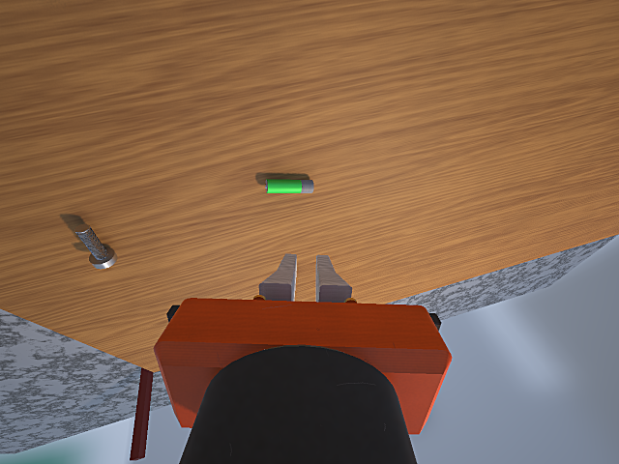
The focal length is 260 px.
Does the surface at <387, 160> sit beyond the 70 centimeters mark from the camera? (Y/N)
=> N
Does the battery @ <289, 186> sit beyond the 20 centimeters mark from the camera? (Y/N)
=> Y
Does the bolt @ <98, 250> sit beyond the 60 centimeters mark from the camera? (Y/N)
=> N
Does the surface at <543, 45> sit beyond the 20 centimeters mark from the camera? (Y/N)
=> Y
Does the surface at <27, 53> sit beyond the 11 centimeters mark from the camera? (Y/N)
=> Y
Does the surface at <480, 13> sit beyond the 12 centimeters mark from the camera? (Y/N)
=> Y
